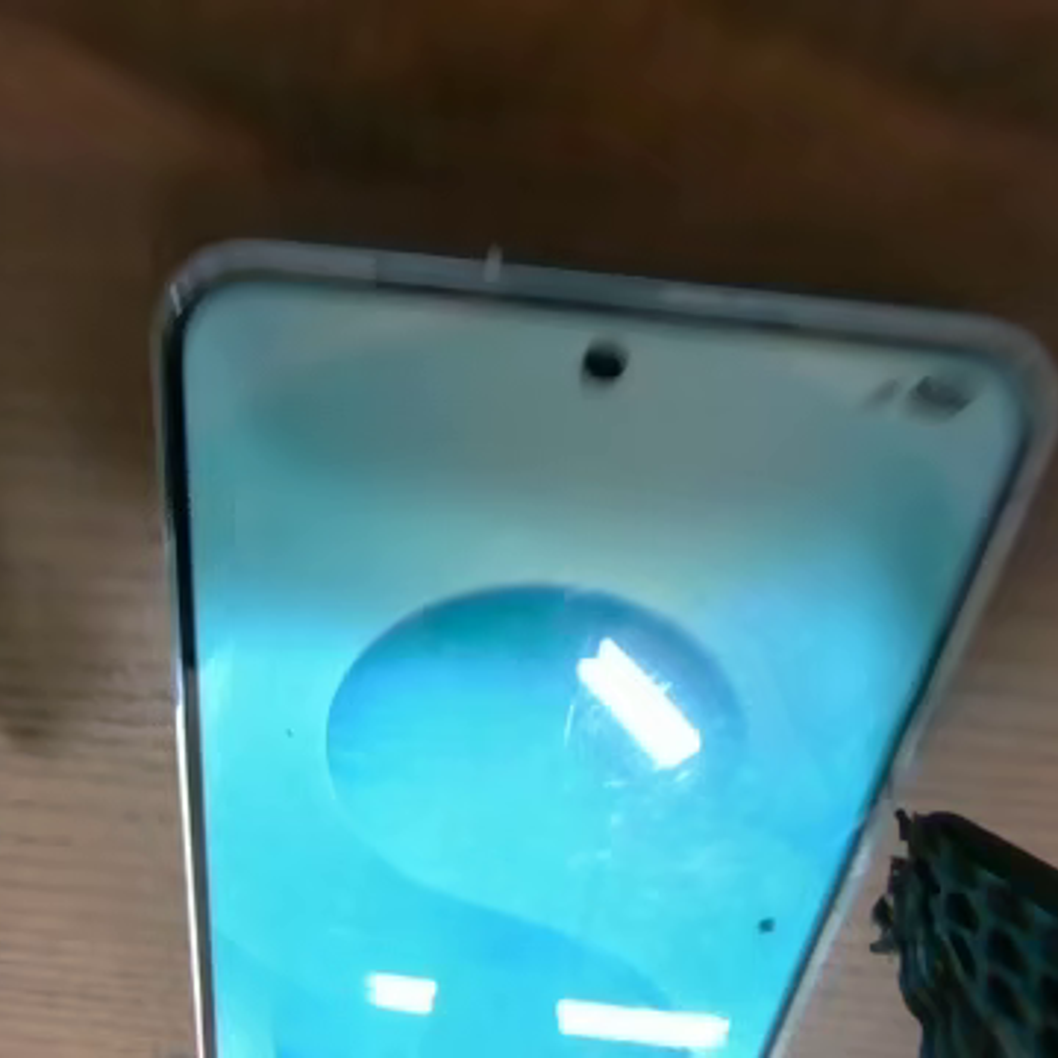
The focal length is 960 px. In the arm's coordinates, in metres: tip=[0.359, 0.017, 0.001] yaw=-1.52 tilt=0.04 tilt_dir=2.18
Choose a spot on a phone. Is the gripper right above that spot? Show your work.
Phone: at (586, 706)
Where the gripper would land: (424, 808)
Offset right in the picture ≈ 0.016 m
Offset up in the picture ≈ 0.015 m
Picture right, in the arm's axes = (cos(yaw), sin(yaw)) = (cos(-1.52), sin(-1.52)) = (0.051, -0.999)
Picture up, in the arm's axes = (-sin(yaw), cos(yaw)) = (0.999, 0.051)
Move = offset right × picture right + offset up × picture up = 0.016 × (0.051, -0.999) + 0.015 × (0.999, 0.051) = (0.016, -0.015) m
Target = tip + move = (0.359, 0.017) + (0.016, -0.015) = (0.375, 0.002) m
Distance to move = √(0.016² + (-0.015)²) = 0.022 m
Lined up (within 0.02 m)? 0.022 ≥ 0.02, so no
